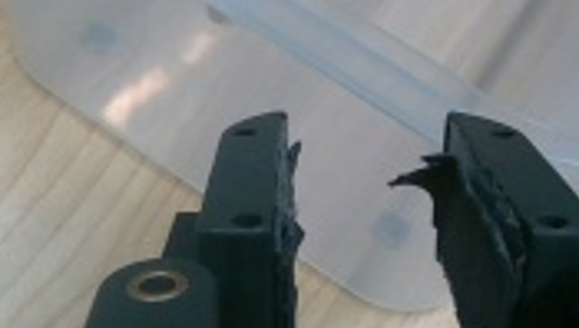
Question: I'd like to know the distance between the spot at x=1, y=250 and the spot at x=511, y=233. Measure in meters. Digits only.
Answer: 0.169

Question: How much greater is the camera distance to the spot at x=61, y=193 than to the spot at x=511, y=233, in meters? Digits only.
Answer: 0.139

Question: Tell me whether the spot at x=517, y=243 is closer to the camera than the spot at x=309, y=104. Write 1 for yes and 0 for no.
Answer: 1

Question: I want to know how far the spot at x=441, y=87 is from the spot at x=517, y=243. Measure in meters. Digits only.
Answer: 0.057

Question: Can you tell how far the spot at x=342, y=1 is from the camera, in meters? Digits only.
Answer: 0.283

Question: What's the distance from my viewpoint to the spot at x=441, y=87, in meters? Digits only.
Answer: 0.134

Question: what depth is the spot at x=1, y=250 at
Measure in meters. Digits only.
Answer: 0.210

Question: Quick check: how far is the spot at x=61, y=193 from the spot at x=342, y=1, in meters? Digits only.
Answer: 0.131

